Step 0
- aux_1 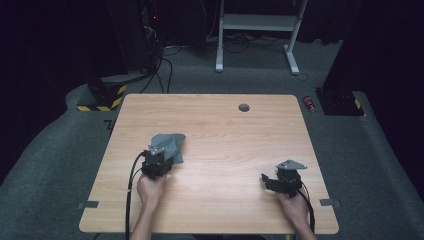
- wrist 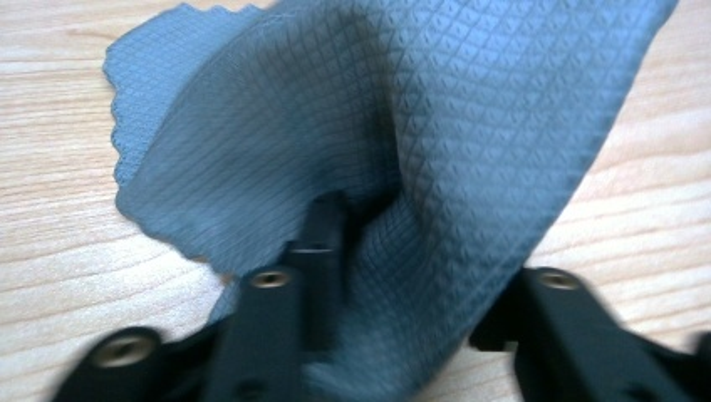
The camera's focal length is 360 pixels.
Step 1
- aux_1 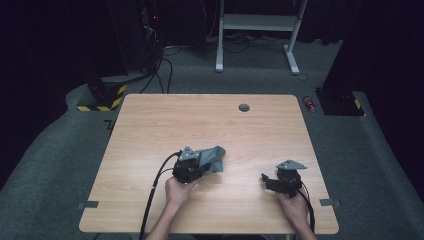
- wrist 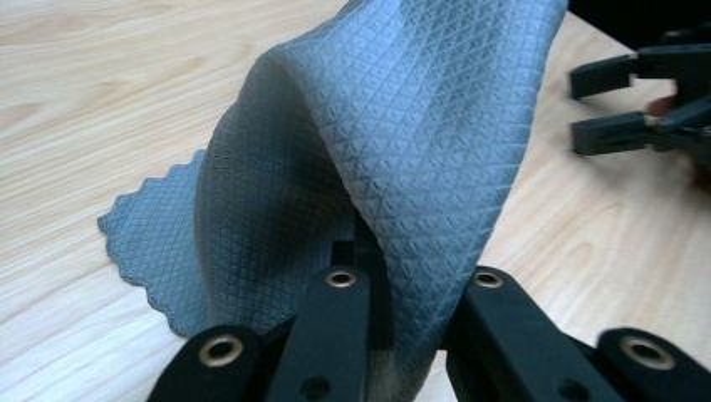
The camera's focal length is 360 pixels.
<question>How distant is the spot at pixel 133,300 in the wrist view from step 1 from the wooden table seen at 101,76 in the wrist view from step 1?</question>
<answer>13.0 cm</answer>
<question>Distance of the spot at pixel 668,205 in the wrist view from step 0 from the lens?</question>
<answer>12.6 cm</answer>
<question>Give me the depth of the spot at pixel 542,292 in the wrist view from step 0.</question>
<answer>6.7 cm</answer>
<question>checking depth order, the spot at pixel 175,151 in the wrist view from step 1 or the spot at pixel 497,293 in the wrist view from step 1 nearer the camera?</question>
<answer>The spot at pixel 497,293 in the wrist view from step 1</answer>
